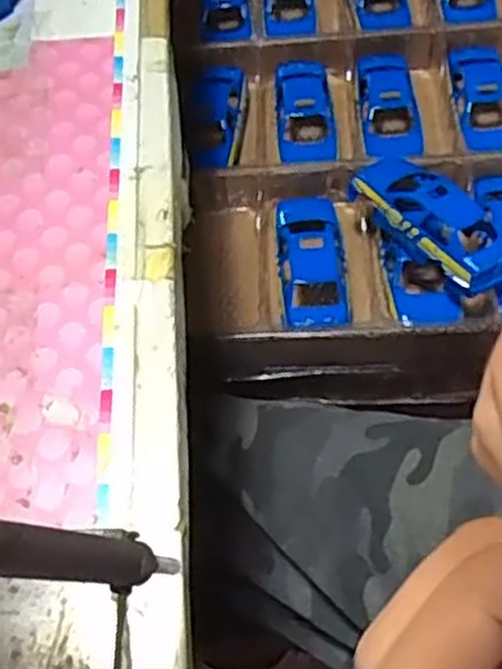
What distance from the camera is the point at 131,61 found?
16.48 inches

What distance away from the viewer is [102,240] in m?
0.363

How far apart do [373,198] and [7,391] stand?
0.333 m

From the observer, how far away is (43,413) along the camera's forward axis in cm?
32.2

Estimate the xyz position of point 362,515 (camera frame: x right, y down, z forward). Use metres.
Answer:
(0.069, 0.113, 0.500)

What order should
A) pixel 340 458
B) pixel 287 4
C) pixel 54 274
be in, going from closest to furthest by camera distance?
pixel 54 274 < pixel 340 458 < pixel 287 4

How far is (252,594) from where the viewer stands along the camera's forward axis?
1.805ft

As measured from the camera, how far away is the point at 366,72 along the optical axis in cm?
68.6

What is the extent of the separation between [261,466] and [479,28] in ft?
1.416

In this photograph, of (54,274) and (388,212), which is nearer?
(54,274)

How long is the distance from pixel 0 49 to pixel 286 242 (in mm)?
250

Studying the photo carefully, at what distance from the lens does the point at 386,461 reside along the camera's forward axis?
50.6 cm

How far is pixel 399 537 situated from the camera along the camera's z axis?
482mm

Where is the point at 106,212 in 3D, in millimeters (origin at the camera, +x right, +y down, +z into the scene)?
(-67, -57, 371)

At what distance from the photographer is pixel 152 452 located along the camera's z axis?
0.313 meters

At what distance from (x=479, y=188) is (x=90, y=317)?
15.72 inches

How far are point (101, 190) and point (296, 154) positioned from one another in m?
0.302

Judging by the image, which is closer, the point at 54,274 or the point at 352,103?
the point at 54,274

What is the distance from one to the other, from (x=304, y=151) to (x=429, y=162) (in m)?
0.100

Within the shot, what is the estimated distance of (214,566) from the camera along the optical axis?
0.537 metres

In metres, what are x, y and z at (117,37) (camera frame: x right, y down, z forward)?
(-0.072, -0.161, 0.429)

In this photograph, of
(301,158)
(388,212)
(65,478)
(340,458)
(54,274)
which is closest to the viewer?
(65,478)

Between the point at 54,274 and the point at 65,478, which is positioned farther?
the point at 54,274
